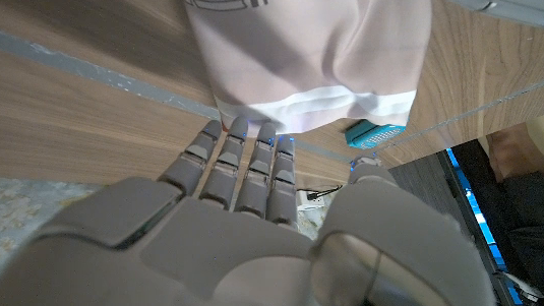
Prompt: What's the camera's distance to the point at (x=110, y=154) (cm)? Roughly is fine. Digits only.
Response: 30

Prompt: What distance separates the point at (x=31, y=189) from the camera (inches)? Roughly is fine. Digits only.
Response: 13

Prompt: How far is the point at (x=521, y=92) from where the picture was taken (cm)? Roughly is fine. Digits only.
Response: 38

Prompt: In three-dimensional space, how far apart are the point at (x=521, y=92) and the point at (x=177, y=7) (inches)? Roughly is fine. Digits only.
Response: 20

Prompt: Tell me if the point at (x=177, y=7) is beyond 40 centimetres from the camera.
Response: No

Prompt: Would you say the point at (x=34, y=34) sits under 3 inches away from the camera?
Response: No

